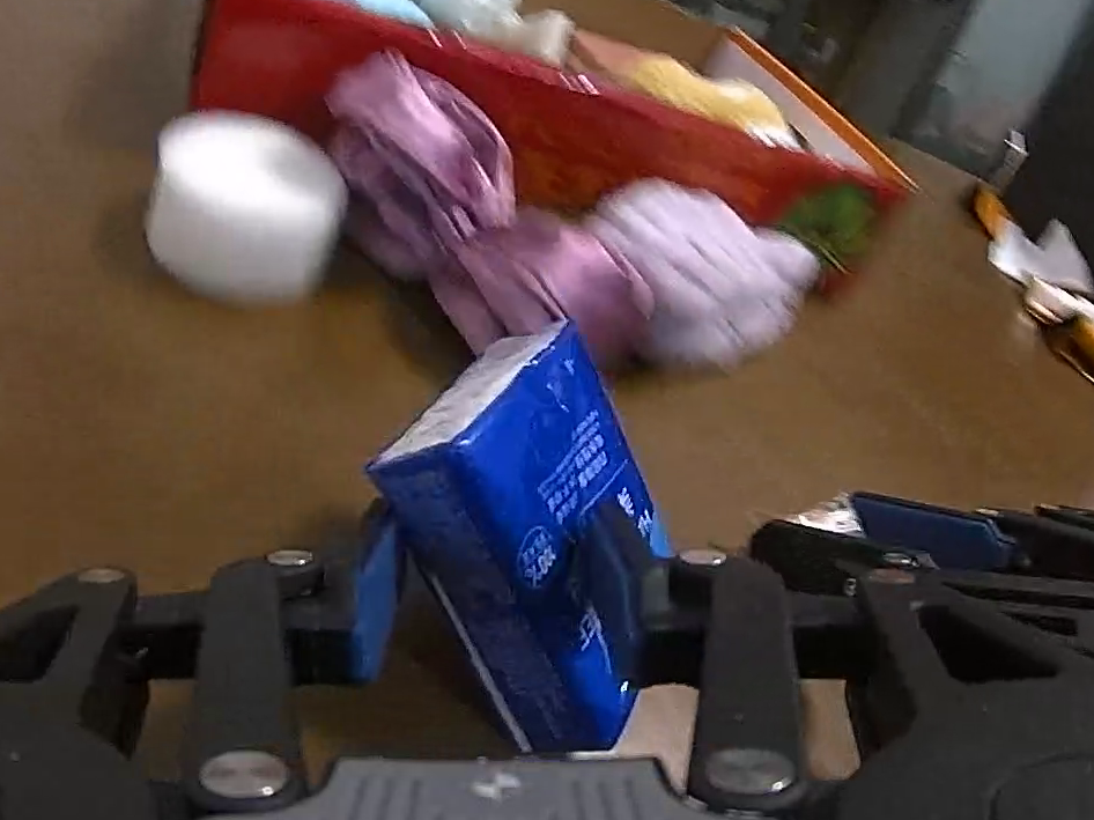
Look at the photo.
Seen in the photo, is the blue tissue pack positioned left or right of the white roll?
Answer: right
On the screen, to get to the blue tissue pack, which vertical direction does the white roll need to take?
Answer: down
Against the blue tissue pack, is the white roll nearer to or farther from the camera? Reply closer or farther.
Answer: farther
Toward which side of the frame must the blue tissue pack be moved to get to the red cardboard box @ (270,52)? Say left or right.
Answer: left
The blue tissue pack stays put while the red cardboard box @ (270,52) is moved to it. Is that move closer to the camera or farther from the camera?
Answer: closer
